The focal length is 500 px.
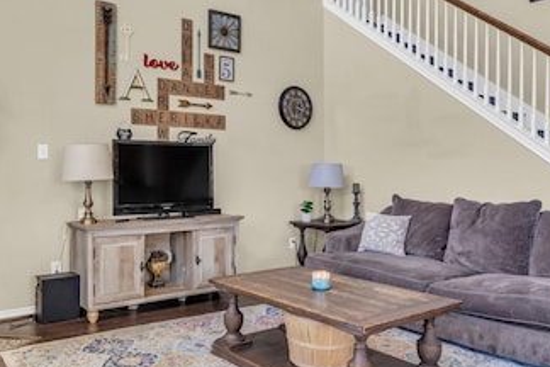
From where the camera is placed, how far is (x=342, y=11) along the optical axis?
224 inches

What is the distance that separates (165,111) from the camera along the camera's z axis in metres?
4.58

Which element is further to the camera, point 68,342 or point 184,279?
point 184,279

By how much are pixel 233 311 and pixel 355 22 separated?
3714 millimetres

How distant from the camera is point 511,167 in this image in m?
4.37

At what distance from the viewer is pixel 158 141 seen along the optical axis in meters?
4.21

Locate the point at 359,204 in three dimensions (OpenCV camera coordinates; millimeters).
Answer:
(900, 226, 5577)

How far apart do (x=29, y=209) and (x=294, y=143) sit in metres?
2.84

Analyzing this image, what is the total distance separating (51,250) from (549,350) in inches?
136

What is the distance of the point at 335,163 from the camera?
17.9 ft

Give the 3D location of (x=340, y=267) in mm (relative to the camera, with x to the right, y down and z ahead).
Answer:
(499, 653, 4001)

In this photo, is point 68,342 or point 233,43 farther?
point 233,43

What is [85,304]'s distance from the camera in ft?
12.0

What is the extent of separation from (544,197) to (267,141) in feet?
8.45

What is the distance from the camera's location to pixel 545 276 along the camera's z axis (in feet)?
11.3

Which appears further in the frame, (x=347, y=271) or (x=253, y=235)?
(x=253, y=235)

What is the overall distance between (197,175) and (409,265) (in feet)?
6.35

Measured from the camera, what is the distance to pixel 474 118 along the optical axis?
15.1 feet

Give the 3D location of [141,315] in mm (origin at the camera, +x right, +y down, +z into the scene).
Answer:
(-1050, 1025, 3904)

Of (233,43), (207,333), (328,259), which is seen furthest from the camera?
(233,43)

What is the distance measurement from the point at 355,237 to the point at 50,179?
8.54ft

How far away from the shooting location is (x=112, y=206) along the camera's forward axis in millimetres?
4098

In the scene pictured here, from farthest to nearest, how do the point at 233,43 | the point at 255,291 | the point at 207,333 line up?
the point at 233,43
the point at 207,333
the point at 255,291
